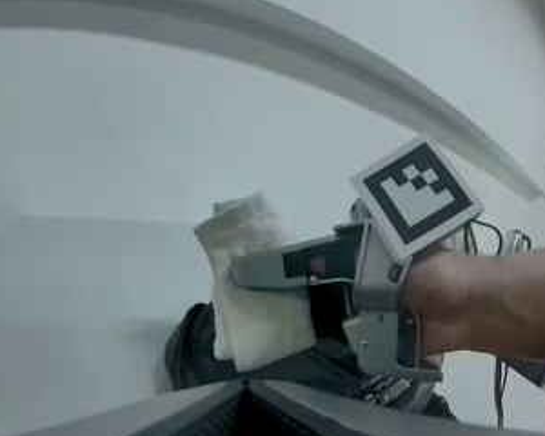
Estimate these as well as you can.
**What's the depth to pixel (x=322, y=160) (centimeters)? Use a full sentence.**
Pixel (x=322, y=160) lies at roughly 112.0 cm from the camera.

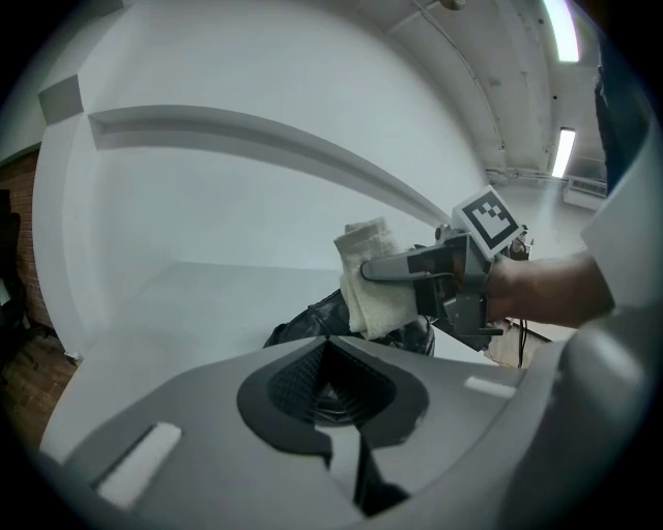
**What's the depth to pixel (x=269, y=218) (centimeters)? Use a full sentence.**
Pixel (x=269, y=218) lies at roughly 80.3 cm from the camera.

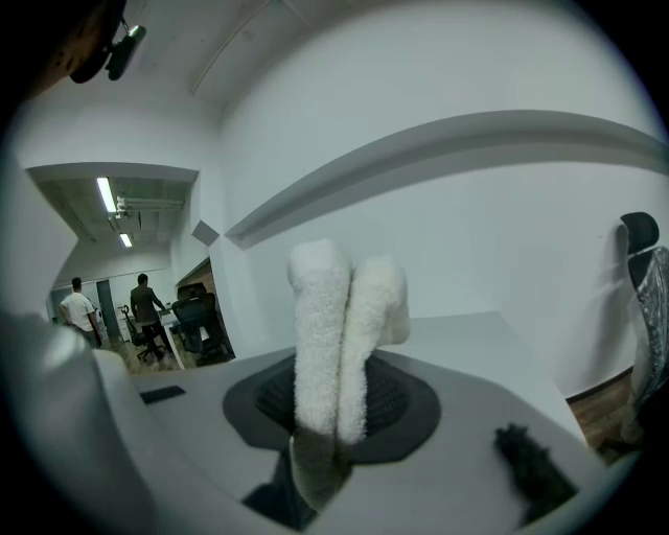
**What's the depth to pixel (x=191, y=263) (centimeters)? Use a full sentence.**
Pixel (x=191, y=263) lies at roughly 204.9 cm from the camera.

